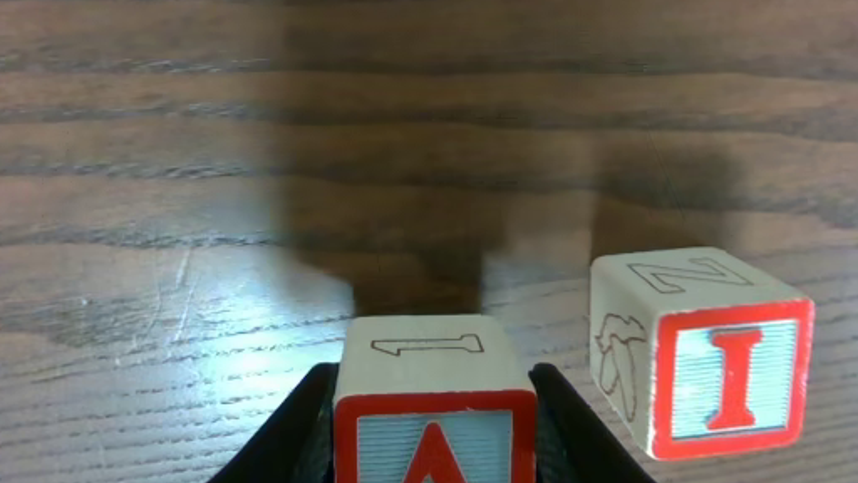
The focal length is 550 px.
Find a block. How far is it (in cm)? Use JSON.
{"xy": [701, 324], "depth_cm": 9.4}
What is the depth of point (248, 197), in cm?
11.1
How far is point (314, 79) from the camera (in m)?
0.108
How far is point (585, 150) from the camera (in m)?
0.116
